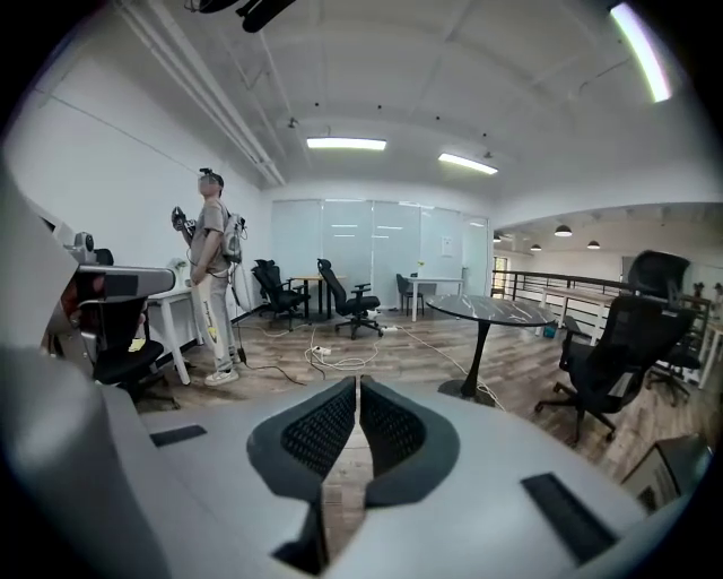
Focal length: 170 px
what depth is the person located at (212,288) at
(in m) Tell me briefly.
1.05 m, roughly.

Give me the depth of the surface at (392,184). (in m) Tell me briefly.
Depth: 3.27 m.

How much distance separates the camera from the surface at (434,300)? (in m) Answer in a sentence.
The camera is 1.03 m from the surface at (434,300).

I want to know how far the surface at (450,260) is from the surface at (304,207). (in m) Tell me briefly.
About 3.40 m.

Estimate the distance from the camera to the surface at (469,155). (in m) Tell me briefly.
Looks like 2.66 m.

what is distance of the surface at (304,207) to the camera
(in m) Tell me briefly.
Looks like 3.20 m.

Are the camera and the surface at (380,321) less than 2 m apart?
No

